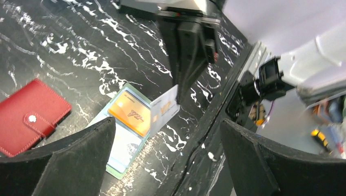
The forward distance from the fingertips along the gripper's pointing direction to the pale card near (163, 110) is 6 centimetres.
